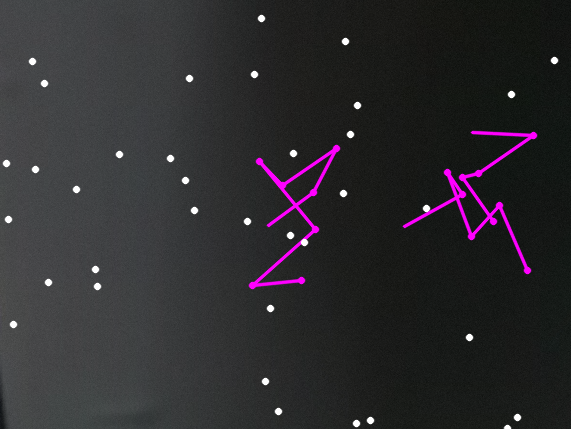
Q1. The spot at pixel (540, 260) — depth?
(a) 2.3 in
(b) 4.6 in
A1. a

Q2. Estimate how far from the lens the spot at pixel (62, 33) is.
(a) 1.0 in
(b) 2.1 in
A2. b

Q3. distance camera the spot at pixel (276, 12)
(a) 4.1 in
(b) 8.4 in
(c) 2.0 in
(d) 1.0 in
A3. c

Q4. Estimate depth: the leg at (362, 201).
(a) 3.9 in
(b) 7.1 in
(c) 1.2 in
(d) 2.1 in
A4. d

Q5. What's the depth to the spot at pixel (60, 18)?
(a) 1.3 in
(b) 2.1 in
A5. b

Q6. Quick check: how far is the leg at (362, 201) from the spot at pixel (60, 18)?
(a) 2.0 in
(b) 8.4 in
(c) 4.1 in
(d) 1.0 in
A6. d

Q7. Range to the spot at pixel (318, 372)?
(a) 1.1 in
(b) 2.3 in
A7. b

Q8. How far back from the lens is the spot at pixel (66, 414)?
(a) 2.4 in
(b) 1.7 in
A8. a

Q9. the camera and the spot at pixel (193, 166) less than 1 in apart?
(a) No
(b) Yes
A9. a

